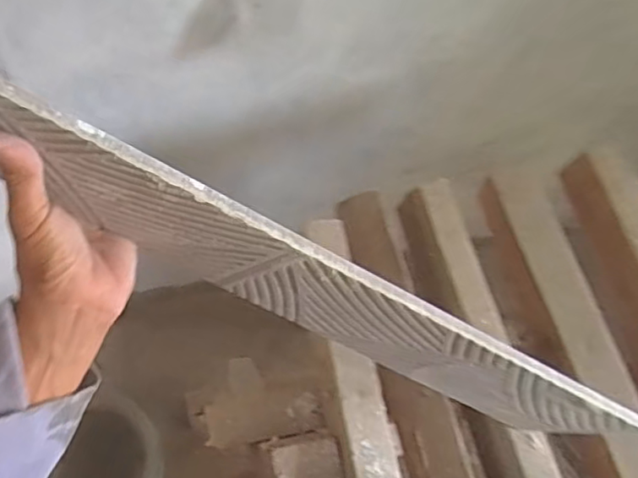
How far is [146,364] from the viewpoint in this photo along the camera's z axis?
4.183ft

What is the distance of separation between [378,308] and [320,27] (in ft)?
1.048

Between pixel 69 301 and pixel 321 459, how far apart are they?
0.980ft

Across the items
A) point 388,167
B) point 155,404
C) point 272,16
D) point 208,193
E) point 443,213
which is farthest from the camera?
point 155,404

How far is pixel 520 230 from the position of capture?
2.111 feet

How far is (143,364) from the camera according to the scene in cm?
127.4

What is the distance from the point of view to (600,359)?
59.2 centimetres

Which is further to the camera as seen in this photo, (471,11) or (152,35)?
(471,11)

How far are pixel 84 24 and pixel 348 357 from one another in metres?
0.371

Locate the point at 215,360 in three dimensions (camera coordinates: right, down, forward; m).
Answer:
(-0.224, 0.255, 1.295)

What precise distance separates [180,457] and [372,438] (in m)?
0.850

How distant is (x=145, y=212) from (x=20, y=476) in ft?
0.521

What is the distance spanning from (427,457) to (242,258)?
296 millimetres

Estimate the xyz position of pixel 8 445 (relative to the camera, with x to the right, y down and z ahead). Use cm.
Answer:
(-16.3, 11.1, 30.3)

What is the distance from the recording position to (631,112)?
965 millimetres

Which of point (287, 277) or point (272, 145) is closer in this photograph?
point (287, 277)

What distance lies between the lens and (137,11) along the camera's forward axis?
51.0 cm

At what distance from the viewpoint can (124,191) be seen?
0.324 m

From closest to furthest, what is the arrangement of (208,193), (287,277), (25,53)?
(208,193) < (287,277) < (25,53)

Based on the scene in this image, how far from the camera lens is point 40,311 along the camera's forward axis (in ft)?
1.041

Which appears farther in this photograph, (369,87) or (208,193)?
(369,87)

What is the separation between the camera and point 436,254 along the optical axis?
619 mm

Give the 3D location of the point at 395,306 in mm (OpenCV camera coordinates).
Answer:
(42, 40, 395)
